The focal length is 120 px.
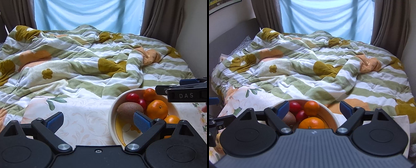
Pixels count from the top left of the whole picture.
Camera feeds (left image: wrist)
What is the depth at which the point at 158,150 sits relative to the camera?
0.178 ft

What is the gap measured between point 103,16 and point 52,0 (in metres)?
0.640

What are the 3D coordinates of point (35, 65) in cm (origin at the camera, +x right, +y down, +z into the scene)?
(-41.3, -11.4, 62.9)

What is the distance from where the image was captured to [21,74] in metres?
0.605

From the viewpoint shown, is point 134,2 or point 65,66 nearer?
point 65,66

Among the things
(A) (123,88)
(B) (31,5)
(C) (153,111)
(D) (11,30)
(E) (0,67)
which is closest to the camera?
(C) (153,111)

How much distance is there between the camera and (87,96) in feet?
1.736

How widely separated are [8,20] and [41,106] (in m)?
1.403

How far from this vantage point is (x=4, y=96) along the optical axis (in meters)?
0.505

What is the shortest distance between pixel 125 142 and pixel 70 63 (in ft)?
1.807

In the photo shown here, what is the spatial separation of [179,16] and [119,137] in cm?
136.4

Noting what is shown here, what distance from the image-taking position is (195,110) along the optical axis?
1.010 ft

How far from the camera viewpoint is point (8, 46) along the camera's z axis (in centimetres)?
68.9

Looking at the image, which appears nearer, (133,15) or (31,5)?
(31,5)

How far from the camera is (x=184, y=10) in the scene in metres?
0.846

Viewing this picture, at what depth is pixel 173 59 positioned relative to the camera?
851 millimetres

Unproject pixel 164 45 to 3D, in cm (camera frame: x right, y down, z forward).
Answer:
(62.0, -39.9, 103.5)
